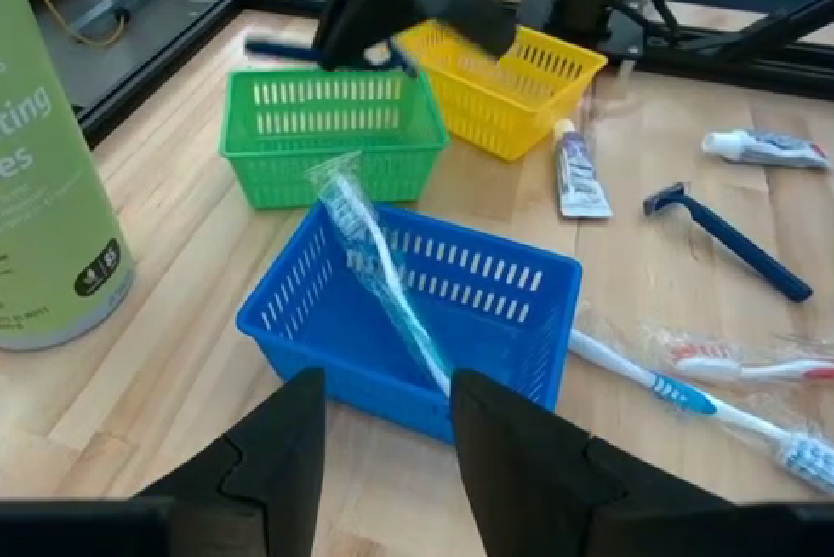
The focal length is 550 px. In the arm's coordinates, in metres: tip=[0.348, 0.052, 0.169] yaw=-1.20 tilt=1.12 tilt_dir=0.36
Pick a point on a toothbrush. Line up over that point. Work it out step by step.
Toothbrush: pixel (816, 460)
Spot straight below the gripper: below the image
Offset right in the image ≈ 0.229 m
Offset up in the image ≈ 0.070 m
Image right, in the arm's axes = (cos(yaw), sin(yaw)) = (cos(-1.20), sin(-1.20)) = (0.362, -0.932)
Image up, in the arm's axes = (-sin(yaw), cos(yaw)) = (0.932, 0.362)
Move = offset right × image right + offset up × image up = 0.229 × (0.362, -0.932) + 0.070 × (0.932, 0.362) = (0.148, -0.188) m
New position = tip + move = (0.348, 0.052) + (0.148, -0.188) = (0.496, -0.136) m
Distance to move = √(0.148² + (-0.188)²) = 0.239 m
Lined up to begin with (within 0.02 m)? 0.239 ≥ 0.02, so no
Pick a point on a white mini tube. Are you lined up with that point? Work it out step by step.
White mini tube: pixel (584, 203)
Spot straight below the gripper: below the image
Offset right in the image ≈ 0.170 m
Offset up in the image ≈ 0.268 m
Image right, in the arm's axes = (cos(yaw), sin(yaw)) = (cos(-1.20), sin(-1.20)) = (0.362, -0.932)
Image up, in the arm's axes = (-sin(yaw), cos(yaw)) = (0.932, 0.362)
Move = offset right × image right + offset up × image up = 0.170 × (0.362, -0.932) + 0.268 × (0.932, 0.362) = (0.311, -0.061) m
New position = tip + move = (0.348, 0.052) + (0.311, -0.061) = (0.659, -0.009) m
Distance to move = √(0.311² + (-0.061)²) = 0.317 m
Lined up (within 0.02 m)? 0.317 ≥ 0.02, so no
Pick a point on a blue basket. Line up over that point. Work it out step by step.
Blue basket: pixel (494, 288)
Spot straight below the gripper: below the image
Offset right in the image ≈ 0.082 m
Offset up in the image ≈ 0.169 m
Image right, in the arm's axes = (cos(yaw), sin(yaw)) = (cos(-1.20), sin(-1.20)) = (0.362, -0.932)
Image up, in the arm's axes = (-sin(yaw), cos(yaw)) = (0.932, 0.362)
Move = offset right × image right + offset up × image up = 0.082 × (0.362, -0.932) + 0.169 × (0.932, 0.362) = (0.187, -0.015) m
New position = tip + move = (0.348, 0.052) + (0.187, -0.015) = (0.535, 0.037) m
Distance to move = √(0.187² + (-0.015)²) = 0.188 m
Lined up to begin with (within 0.02 m)? 0.188 ≥ 0.02, so no
